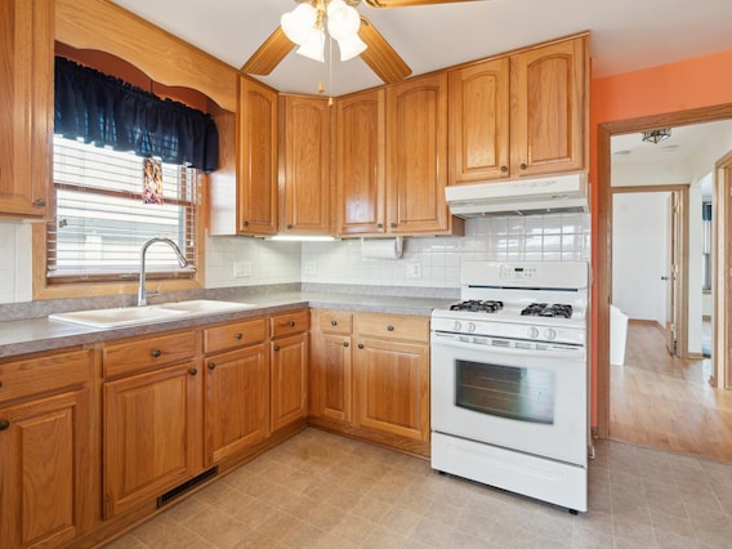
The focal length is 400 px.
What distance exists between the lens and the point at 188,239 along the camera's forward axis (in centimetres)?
261

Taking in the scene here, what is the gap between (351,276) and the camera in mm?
3264

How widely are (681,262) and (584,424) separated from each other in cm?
407

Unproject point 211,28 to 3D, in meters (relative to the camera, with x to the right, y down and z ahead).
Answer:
(-0.80, -1.28, 2.07)

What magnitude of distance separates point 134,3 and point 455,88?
175 cm

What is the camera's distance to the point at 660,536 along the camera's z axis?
1684 mm

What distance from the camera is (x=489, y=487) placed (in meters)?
2.07

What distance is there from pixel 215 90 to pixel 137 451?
6.48ft

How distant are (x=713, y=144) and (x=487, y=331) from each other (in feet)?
12.1

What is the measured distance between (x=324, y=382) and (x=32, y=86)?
210cm

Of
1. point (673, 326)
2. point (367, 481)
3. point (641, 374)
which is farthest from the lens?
point (673, 326)

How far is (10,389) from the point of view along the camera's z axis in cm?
134

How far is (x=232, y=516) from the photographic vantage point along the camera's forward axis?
1.85m

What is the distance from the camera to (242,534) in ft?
5.69

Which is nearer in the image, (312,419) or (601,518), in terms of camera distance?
(601,518)

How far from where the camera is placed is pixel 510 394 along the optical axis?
1977mm

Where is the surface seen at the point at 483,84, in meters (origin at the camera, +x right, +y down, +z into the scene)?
(0.71, -1.14, 2.37)

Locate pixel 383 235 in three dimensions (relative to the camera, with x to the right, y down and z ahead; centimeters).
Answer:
(12, -28, 277)

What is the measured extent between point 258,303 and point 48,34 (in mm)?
1566

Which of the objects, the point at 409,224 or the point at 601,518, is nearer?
the point at 601,518

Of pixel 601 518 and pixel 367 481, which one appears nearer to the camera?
pixel 601 518

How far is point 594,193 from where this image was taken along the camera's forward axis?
2.54 m

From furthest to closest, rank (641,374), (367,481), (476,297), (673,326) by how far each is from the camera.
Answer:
(673,326) > (641,374) > (476,297) > (367,481)
